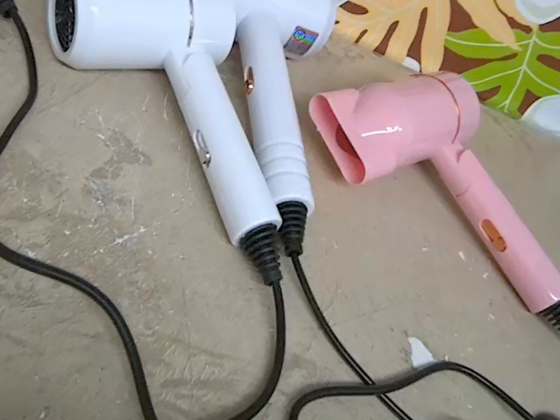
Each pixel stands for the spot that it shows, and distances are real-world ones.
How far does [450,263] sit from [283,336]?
0.590ft

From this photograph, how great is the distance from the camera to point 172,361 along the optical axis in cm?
29.7

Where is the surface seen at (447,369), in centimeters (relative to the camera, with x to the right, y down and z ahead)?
(10.3, 9.0, 38.5)

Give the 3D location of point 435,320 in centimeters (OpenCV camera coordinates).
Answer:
(10.3, 6.6, 40.9)

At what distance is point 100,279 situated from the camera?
30.1 centimetres

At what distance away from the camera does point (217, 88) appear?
0.369 metres

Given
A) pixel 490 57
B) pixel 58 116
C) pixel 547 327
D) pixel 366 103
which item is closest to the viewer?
pixel 58 116

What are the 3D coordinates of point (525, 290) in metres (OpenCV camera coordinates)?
(0.183, 0.053, 0.459)

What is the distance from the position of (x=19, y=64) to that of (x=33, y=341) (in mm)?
175

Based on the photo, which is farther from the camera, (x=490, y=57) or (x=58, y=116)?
(x=490, y=57)

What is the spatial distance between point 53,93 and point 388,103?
0.239m

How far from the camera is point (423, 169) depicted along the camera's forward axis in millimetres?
513

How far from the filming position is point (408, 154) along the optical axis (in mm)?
441

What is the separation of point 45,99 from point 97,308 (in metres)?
0.136

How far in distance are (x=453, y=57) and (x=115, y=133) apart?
45.3 cm

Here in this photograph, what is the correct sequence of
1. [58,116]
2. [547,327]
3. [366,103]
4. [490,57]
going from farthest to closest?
[490,57]
[547,327]
[366,103]
[58,116]

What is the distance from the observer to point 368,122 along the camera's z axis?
420 mm

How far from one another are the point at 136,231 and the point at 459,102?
288 millimetres

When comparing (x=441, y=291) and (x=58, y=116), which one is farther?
(x=441, y=291)

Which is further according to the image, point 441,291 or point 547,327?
point 547,327

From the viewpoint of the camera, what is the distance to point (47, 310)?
0.278 metres

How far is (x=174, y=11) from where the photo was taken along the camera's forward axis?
366 millimetres

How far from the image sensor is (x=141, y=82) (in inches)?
15.69
